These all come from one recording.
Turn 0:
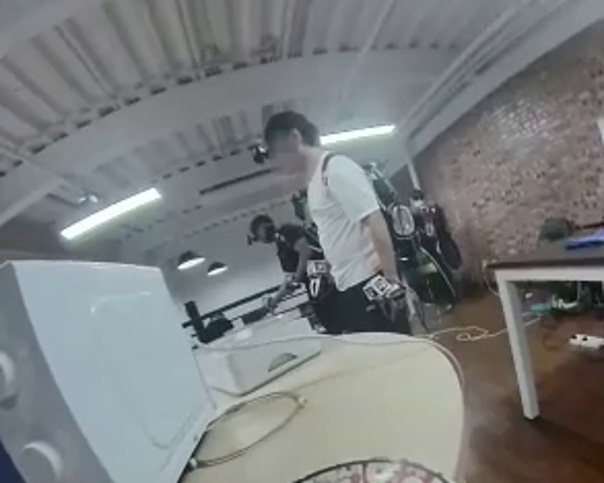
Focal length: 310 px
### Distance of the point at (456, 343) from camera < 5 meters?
Yes

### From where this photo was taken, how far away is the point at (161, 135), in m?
2.91 meters, roughly.

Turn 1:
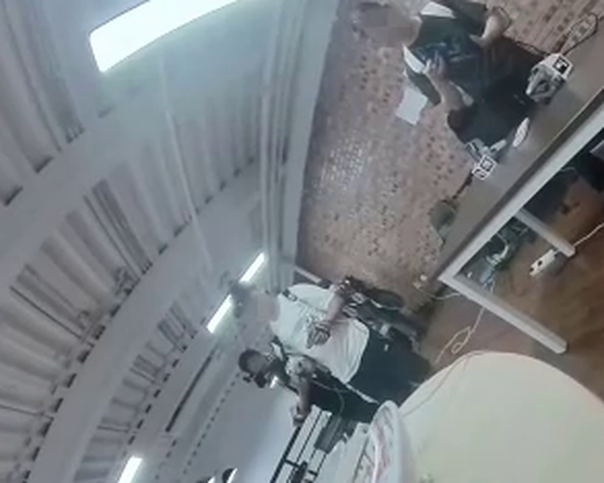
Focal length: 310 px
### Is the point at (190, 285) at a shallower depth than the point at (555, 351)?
No

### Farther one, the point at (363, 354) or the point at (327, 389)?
The point at (327, 389), it's more distant.

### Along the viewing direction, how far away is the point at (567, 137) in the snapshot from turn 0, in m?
Estimated at 2.13 meters.

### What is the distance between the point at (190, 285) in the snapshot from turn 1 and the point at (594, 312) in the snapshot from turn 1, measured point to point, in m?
I'd say 3.91 meters.

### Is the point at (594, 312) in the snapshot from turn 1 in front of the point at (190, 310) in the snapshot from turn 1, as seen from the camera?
Yes

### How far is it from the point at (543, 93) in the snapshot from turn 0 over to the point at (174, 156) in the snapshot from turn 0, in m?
roughly 3.97 meters

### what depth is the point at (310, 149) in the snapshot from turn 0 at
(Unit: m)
Roughly 1.37 meters from the viewpoint.

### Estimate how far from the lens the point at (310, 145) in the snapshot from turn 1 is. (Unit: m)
Approximately 3.59 meters.

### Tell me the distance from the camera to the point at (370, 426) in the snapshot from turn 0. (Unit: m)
Looks like 0.25 meters.

